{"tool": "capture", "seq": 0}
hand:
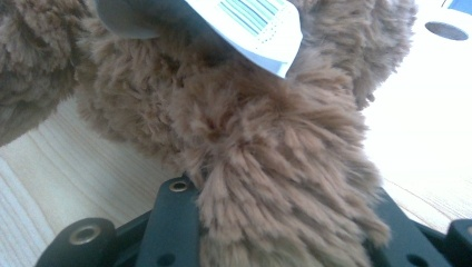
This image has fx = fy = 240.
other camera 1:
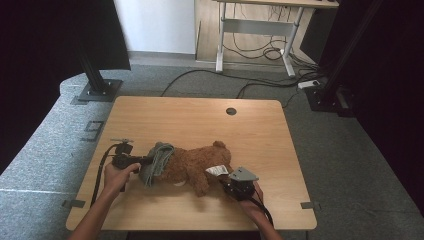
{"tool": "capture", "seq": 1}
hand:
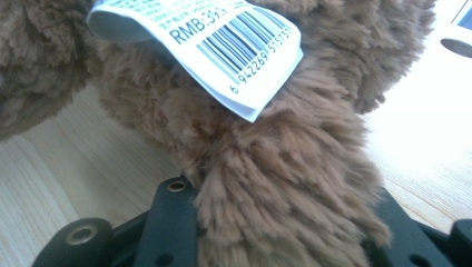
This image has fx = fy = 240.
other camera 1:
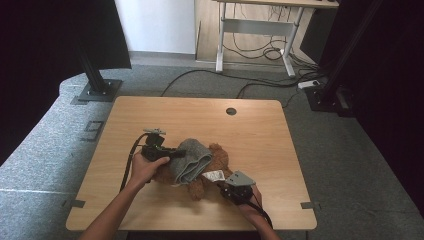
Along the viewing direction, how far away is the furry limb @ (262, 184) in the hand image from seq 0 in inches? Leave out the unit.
2.5
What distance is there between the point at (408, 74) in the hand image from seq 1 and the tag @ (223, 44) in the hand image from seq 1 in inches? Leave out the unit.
10.3
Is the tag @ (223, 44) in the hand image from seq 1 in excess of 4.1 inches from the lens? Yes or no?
no
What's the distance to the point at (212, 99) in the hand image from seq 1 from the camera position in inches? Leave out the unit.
2.9
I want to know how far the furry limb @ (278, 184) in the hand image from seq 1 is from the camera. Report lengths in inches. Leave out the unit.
2.5
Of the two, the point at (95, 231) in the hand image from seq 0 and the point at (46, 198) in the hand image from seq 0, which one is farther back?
point at (46, 198) in the hand image from seq 0
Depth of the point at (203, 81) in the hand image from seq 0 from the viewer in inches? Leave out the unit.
3.0
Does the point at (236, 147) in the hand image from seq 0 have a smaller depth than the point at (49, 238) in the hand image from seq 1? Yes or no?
yes
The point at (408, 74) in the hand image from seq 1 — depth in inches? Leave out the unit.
9.9
